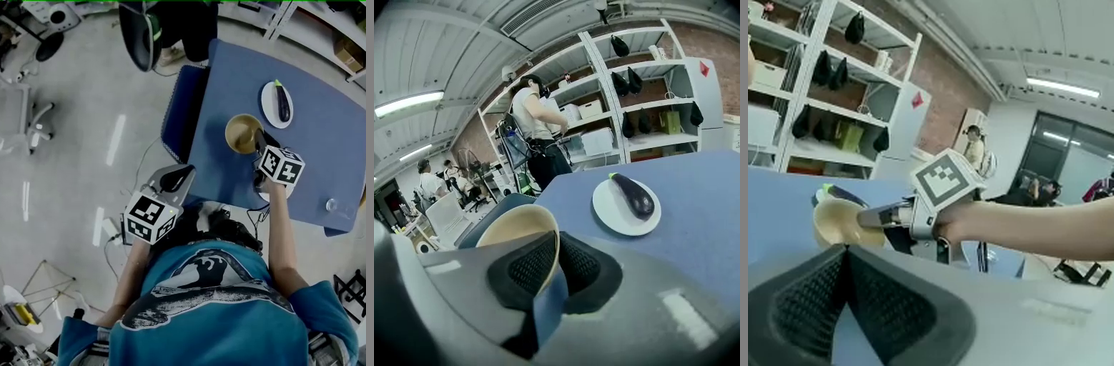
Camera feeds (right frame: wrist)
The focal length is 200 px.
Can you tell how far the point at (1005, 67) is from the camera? Approximately 378.0 cm.
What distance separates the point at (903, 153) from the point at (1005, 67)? Around 303.0 cm, point to point.
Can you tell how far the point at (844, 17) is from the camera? Somewhere near 126.8 cm.
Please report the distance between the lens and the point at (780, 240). Depth: 26.8 cm.
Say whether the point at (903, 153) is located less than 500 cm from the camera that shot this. yes
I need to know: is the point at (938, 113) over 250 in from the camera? no
